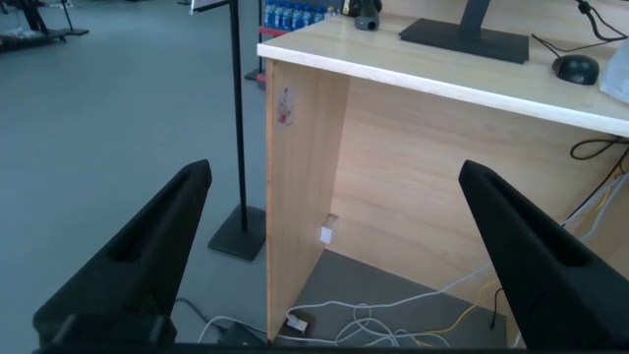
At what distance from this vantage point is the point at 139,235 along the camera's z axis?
0.091 metres

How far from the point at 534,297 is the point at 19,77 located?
3571 millimetres

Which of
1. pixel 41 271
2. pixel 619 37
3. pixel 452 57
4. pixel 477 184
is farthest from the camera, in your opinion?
pixel 41 271

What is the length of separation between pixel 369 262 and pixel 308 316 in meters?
0.312

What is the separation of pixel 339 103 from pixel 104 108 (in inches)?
81.45

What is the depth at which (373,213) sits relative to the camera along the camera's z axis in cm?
109.2

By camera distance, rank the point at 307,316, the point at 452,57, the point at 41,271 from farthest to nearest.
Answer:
the point at 41,271
the point at 307,316
the point at 452,57

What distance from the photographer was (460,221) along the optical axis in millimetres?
982

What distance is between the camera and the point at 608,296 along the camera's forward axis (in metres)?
0.070

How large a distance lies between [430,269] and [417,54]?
2.796 feet

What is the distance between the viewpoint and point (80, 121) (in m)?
2.100

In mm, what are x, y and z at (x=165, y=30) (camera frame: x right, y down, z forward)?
(-1590, -1660, 3503)

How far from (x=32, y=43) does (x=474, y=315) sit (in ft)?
14.292

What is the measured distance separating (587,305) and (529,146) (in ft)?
2.878

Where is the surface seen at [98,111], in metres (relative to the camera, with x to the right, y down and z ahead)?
(-1.459, -0.486, 2.200)

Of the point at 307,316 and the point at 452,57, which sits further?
the point at 307,316

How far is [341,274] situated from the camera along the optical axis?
3.888 feet

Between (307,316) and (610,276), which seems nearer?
(610,276)

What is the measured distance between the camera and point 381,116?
0.893m

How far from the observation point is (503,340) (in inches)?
40.20

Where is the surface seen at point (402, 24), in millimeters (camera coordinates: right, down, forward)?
(193, -331, 666)

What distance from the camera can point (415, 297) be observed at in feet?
3.688

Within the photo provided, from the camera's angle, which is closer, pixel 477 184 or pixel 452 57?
pixel 477 184
